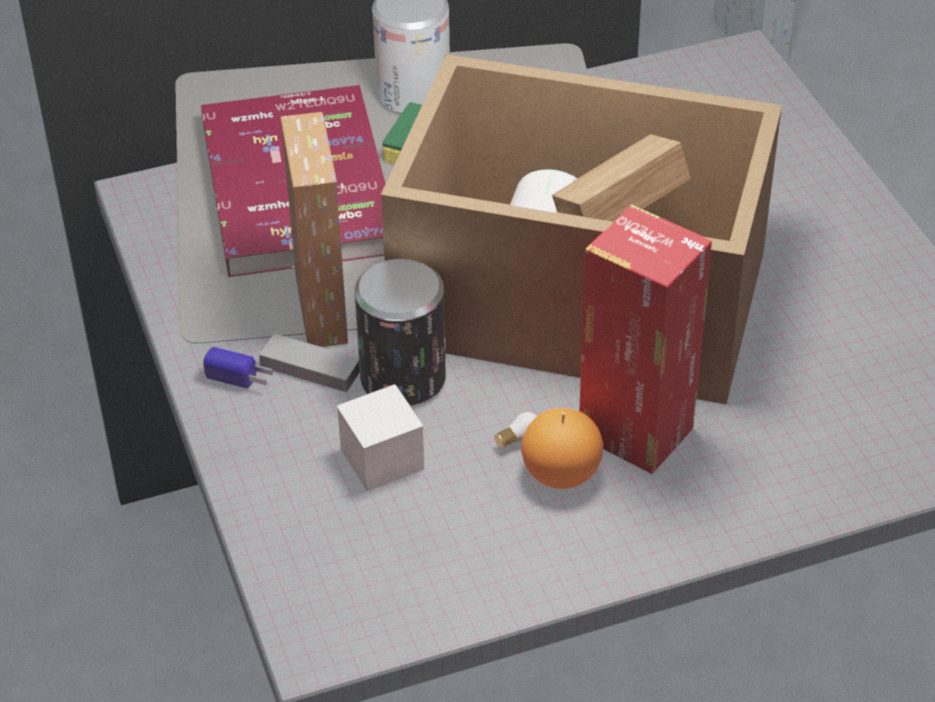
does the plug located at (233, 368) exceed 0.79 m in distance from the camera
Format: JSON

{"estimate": true}

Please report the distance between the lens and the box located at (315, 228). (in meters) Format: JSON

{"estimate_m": 1.65}

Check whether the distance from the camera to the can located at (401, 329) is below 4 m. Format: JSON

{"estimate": true}

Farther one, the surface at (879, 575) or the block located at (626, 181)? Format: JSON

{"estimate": "surface at (879, 575)"}

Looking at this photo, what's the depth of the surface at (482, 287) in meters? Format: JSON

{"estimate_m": 1.67}

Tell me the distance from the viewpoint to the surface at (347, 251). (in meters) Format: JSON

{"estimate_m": 1.82}

